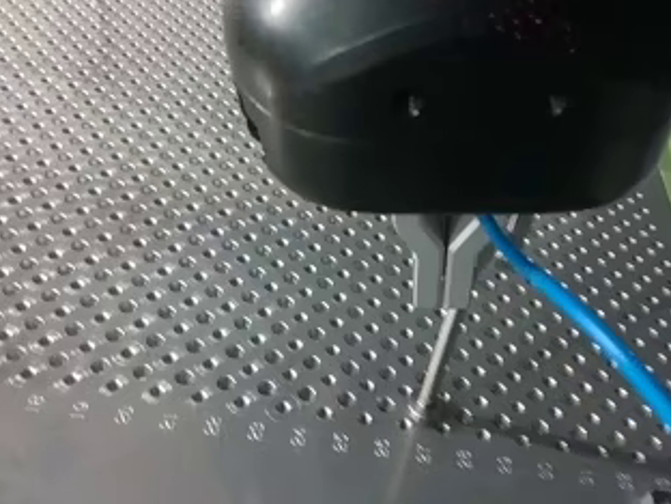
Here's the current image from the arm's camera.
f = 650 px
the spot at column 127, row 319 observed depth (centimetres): 35
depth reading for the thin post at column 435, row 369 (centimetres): 30
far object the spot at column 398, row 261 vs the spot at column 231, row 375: spot at column 398, row 261
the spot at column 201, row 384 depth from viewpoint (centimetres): 32
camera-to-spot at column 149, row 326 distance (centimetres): 35
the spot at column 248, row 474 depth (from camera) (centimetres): 29
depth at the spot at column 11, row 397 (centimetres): 31
